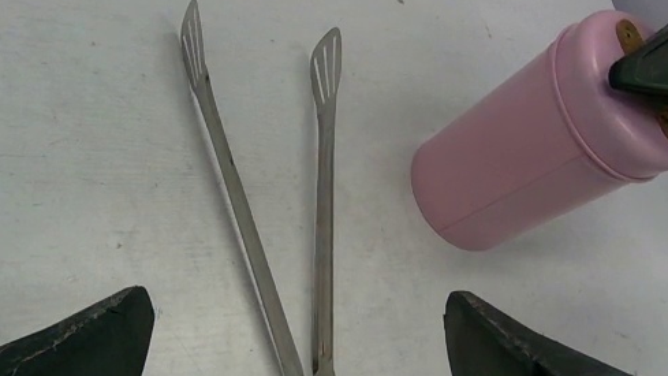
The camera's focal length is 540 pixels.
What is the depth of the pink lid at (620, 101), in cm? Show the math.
Actual span: about 9.8 cm
Edges: (582, 21), (655, 174)
Apparent span = sqrt((655 - 582)^2 + (174 - 21)^2) = 170 px
Depth = focal length * actual span / apparent span = 540 * 9.8 / 170 = 31.1 cm
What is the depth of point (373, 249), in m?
0.394
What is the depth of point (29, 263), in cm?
28.6
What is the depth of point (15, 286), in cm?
28.0
